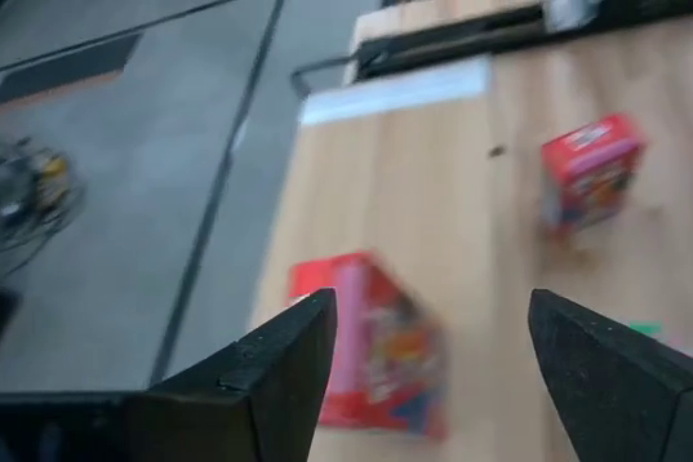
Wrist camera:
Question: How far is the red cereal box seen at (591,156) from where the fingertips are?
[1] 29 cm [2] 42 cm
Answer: [1] 29 cm

